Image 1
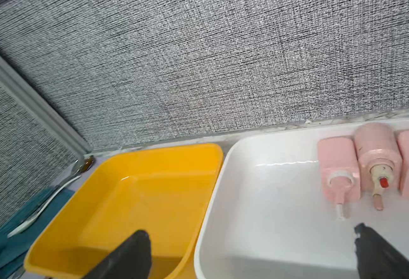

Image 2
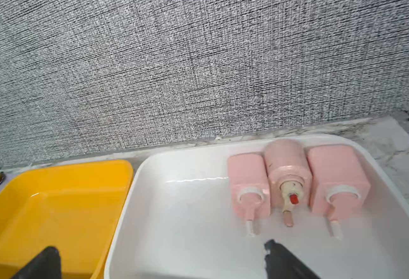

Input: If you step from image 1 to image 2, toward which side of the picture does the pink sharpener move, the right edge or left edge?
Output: Left edge.
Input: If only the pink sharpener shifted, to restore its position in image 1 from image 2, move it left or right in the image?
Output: Right.
